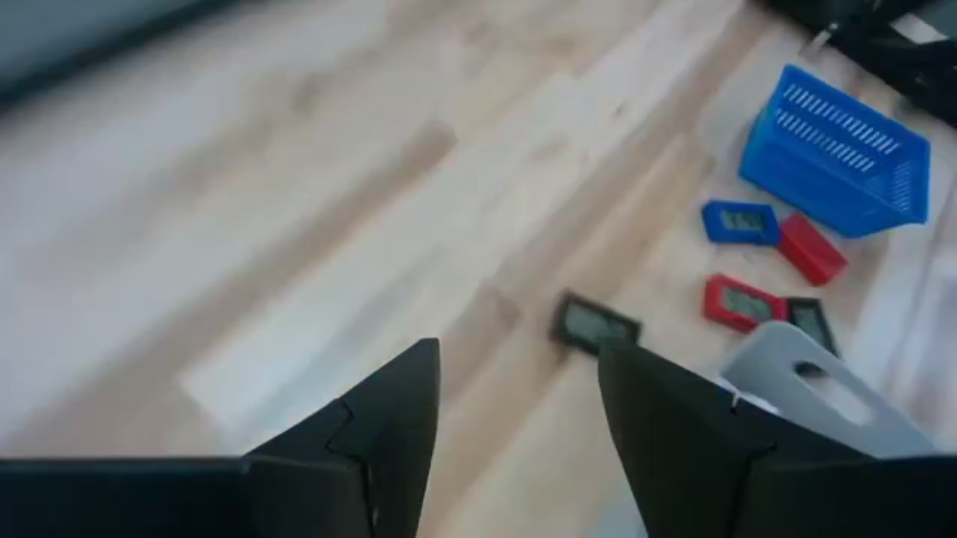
1. Work out how far the red block seen at (805, 247) is from the camera's viewpoint. Answer in inches. Reply in plain English.
I'd say 16.6 inches.
2. Is the red block seen at (805, 247) further left than the gripper is?
no
